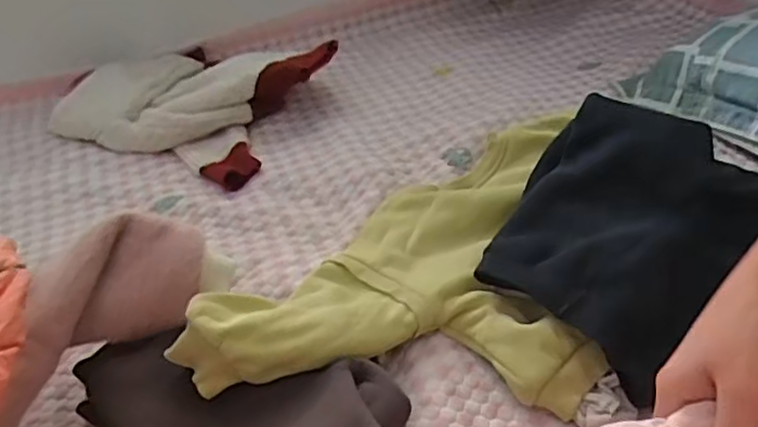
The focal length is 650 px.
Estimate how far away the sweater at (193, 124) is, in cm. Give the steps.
Opposite edges: (50, 129), (337, 41)
Physical size: about 47.0 cm
Size in the image = sqrt((337 - 50)^2 + (129 - 41)^2) = 300 px
Depth = focal length * physical size / size in the image = 650 * 47.0 / 300 = 101.8 cm
